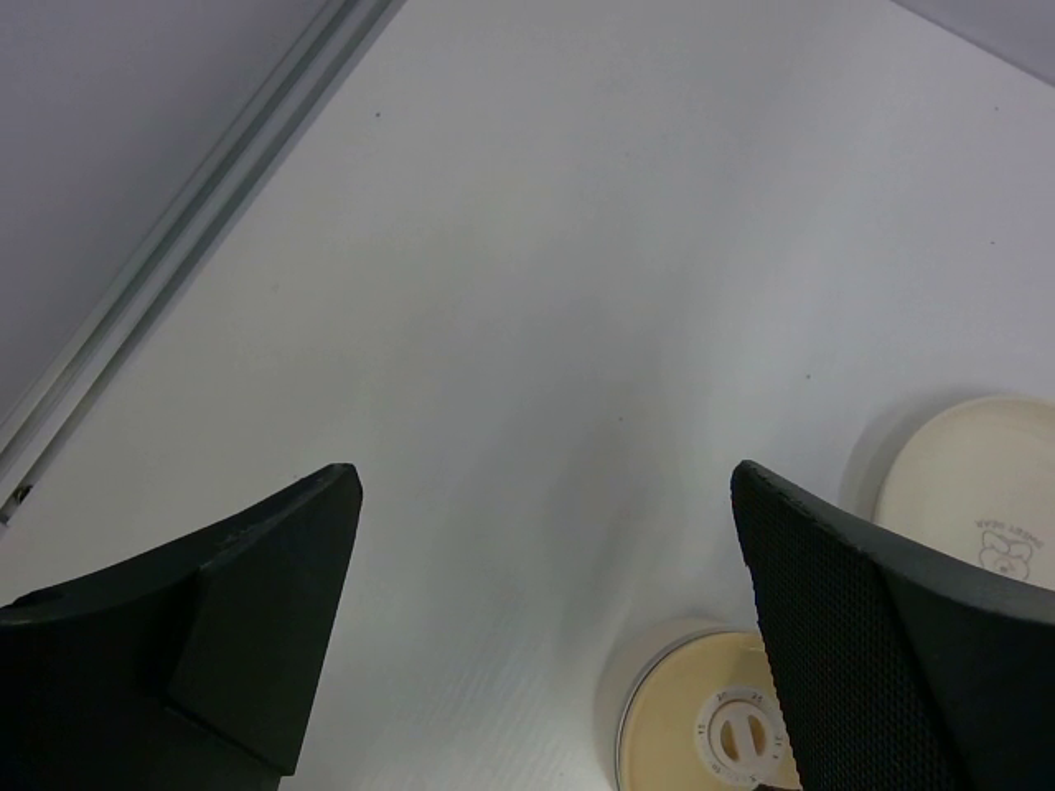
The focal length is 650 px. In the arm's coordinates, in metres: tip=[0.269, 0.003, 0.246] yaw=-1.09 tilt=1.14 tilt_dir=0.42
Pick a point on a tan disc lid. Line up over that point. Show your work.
Tan disc lid: pixel (704, 724)
Where the gripper would land: (492, 533)
Gap right in the picture: about 0.096 m
Gap up in the picture: about -0.090 m
Picture right, in the arm's axes = (cos(yaw), sin(yaw)) = (cos(-1.09), sin(-1.09)) = (0.462, -0.887)
Picture up, in the arm's axes = (-sin(yaw), cos(yaw)) = (0.887, 0.462)
Move = gap right * picture right + gap up * picture up = 0.096 * (0.462, -0.887) + (-0.090) * (0.887, 0.462) = (-0.035, -0.127) m
Goal = tip + move = (0.269, 0.003) + (-0.035, -0.127) = (0.234, -0.124) m
Length of the move = sqrt((-0.035)^2 + (-0.127)^2) = 0.132 m
Lined up before the move (within 0.02 m)? 0.132 >= 0.02, so no
